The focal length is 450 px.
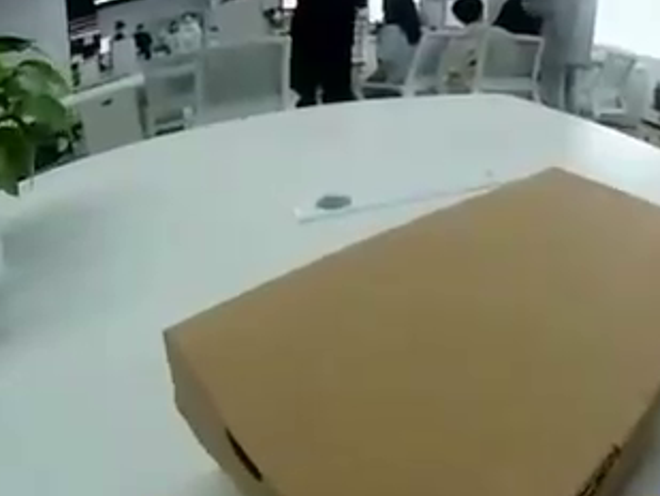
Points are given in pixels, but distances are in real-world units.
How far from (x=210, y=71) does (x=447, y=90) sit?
156.6 centimetres

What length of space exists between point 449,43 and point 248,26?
4.127 feet

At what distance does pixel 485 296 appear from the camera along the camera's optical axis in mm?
177

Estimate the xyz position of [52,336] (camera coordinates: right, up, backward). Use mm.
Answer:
(-251, -65, -341)

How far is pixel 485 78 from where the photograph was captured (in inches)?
104.30

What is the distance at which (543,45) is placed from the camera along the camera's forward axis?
2.60m

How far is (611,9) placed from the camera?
4006 millimetres

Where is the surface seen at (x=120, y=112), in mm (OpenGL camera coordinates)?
(-1442, 935, -2739)

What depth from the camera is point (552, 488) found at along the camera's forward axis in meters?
0.10

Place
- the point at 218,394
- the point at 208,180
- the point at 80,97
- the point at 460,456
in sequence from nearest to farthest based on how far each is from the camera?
the point at 460,456, the point at 218,394, the point at 208,180, the point at 80,97

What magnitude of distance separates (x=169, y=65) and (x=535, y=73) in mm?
2443

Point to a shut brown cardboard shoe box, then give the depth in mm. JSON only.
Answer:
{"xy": [453, 362], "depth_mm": 147}

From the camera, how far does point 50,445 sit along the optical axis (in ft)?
0.78

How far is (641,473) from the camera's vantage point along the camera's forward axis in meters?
0.17

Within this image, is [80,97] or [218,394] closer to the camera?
[218,394]

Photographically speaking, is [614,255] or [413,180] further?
[413,180]

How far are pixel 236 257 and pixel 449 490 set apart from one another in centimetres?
33.9

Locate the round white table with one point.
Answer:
[5,460]

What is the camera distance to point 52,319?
36.4 centimetres
